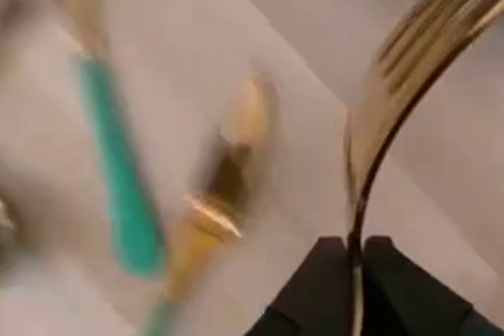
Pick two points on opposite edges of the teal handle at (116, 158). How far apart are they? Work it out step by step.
Physical size: about 10.3 cm
Endpoints: (93, 57), (144, 274)
Apparent size = sqrt((144 - 93)^2 + (274 - 57)^2) = 223 px
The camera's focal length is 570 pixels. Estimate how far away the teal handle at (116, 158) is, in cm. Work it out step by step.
Distance = focal length * physical size / apparent size = 570 * 10.3 / 223 = 26.3 cm
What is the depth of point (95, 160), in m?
0.264
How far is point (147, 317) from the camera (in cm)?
26.8
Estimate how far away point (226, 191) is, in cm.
25.8
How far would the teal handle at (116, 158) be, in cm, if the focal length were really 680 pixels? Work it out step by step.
Distance = focal length * physical size / apparent size = 680 * 10.3 / 223 = 31.4 cm
